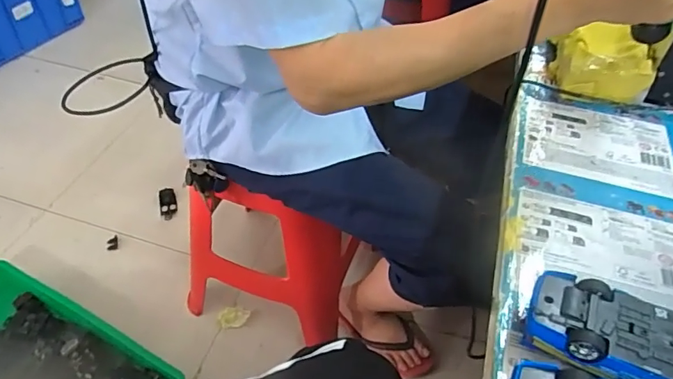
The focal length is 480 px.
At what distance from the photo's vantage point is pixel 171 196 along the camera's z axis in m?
1.32

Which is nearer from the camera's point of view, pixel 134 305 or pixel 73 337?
pixel 73 337

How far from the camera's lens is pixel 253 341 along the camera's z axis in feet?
3.57

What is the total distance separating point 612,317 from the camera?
0.939 ft

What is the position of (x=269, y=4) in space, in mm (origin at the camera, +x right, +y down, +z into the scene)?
(-62, -169, 438)

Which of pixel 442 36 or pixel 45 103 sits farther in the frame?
pixel 45 103

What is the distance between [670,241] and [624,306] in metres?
0.13

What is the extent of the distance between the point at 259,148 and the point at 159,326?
0.63 m

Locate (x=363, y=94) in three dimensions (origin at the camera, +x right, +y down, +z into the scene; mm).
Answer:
(26, -95, 475)

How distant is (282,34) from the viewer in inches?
17.74

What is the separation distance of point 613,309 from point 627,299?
0.01 meters

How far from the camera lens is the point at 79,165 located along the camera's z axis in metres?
1.47

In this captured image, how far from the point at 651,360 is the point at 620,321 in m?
0.03

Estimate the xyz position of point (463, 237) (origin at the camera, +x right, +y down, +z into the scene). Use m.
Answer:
(0.158, 0.060, 0.593)

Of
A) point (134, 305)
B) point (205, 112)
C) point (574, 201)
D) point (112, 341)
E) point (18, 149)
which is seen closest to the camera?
point (574, 201)

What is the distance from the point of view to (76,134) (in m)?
1.59

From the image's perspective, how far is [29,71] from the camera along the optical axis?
5.595ft

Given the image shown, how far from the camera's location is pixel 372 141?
0.68 meters

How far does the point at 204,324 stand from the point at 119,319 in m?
0.20

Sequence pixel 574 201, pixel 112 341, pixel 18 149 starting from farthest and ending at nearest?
1. pixel 18 149
2. pixel 112 341
3. pixel 574 201

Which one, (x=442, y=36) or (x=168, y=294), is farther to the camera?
(x=168, y=294)

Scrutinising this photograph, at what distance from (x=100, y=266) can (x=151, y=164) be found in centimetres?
33.2

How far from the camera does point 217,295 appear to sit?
1.11 meters
